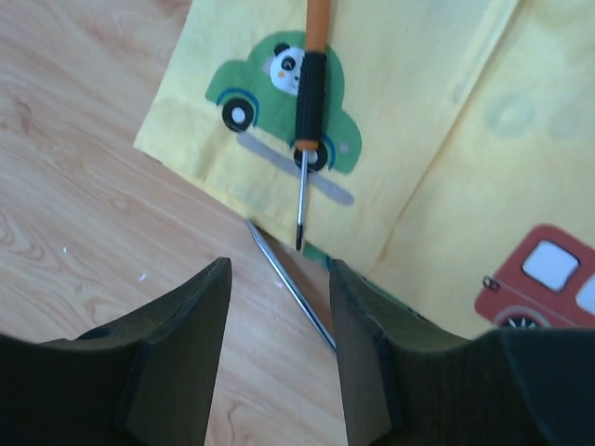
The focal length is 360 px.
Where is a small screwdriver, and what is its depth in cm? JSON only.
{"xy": [312, 76], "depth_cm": 17.3}
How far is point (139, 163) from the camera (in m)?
0.22
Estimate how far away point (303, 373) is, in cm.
19.1
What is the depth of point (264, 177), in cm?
18.6
